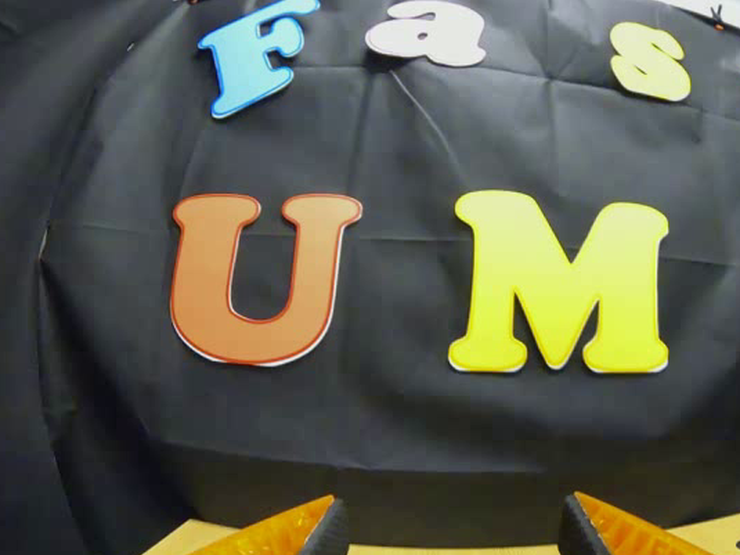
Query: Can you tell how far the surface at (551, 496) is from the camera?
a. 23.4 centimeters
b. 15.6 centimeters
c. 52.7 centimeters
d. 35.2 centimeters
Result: c
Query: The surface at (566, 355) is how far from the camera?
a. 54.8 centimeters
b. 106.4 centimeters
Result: a
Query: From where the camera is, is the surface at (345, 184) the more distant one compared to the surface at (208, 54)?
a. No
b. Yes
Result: a
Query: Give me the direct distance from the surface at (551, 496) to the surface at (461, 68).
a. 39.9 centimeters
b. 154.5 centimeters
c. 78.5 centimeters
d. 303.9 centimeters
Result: c
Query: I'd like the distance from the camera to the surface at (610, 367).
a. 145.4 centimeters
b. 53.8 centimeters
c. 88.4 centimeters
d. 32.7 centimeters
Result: b
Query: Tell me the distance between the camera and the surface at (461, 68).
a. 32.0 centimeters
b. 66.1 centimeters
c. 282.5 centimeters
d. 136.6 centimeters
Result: b
